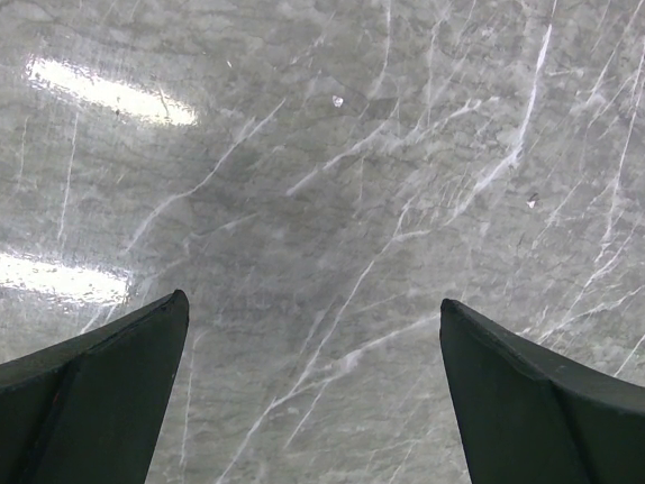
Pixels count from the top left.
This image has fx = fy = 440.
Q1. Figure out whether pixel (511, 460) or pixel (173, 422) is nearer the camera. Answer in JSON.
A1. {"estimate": "pixel (511, 460)"}

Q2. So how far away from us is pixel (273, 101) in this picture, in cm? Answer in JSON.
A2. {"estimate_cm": 26.7}

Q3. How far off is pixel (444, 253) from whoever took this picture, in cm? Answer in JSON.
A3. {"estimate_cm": 32.8}

